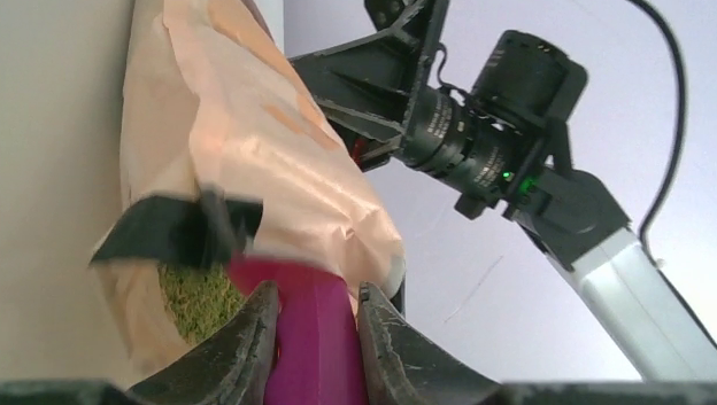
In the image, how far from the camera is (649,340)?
1.290 ft

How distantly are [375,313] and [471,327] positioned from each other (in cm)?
67.4

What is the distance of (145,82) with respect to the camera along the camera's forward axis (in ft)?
0.558

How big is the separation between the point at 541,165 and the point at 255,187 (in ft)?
0.912

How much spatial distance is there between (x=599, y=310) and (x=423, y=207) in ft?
1.131

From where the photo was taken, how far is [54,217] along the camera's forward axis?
0.156 metres

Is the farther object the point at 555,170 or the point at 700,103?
the point at 700,103

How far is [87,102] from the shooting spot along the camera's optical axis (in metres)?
0.178

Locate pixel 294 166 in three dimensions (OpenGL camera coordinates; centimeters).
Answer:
(-1.9, 1.1, -14.8)

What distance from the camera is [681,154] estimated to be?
705mm

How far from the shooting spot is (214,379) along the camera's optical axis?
74 millimetres

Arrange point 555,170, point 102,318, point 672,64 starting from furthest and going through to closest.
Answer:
1. point 672,64
2. point 555,170
3. point 102,318

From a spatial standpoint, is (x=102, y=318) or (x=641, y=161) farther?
(x=641, y=161)

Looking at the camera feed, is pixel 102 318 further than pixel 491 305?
No

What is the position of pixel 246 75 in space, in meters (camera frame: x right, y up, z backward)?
(-0.040, 0.045, -0.175)

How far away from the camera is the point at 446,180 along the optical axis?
381 millimetres

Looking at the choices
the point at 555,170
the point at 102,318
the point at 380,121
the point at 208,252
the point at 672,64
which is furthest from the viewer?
the point at 672,64

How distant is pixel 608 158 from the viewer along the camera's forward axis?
0.705 m

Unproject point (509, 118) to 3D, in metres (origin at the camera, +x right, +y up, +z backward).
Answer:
(0.110, 0.061, -0.375)

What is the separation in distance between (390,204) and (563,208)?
363mm

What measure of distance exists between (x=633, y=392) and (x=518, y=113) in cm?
35.7

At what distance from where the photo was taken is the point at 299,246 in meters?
0.146

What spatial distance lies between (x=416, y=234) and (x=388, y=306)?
61.1cm
